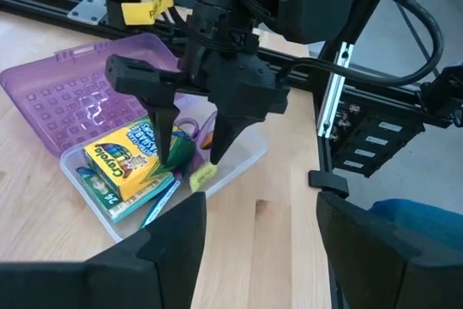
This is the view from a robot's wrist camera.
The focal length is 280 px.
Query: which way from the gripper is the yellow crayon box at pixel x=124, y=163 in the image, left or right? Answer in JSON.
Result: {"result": "left"}
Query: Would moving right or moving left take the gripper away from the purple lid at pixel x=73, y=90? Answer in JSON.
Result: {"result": "right"}
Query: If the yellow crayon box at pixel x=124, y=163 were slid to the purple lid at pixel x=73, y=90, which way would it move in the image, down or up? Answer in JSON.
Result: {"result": "up"}
